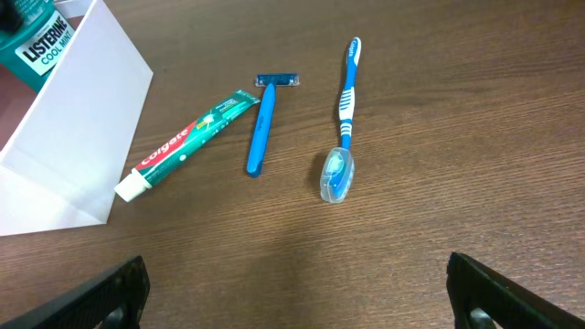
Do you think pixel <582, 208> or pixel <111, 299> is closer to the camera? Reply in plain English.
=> When pixel <582, 208> and pixel <111, 299> are compared by distance to the camera, the closer is pixel <111, 299>.
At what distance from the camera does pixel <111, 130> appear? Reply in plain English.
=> The distance from the camera to pixel <111, 130> is 26.2 cm.
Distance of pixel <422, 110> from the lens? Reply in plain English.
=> The picture puts pixel <422, 110> at a depth of 24.9 cm.
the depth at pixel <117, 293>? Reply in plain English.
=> The distance from the camera to pixel <117, 293> is 7.9 cm.
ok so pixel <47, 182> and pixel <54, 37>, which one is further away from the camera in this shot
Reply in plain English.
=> Of pixel <47, 182> and pixel <54, 37>, the more remote from the camera is pixel <54, 37>.
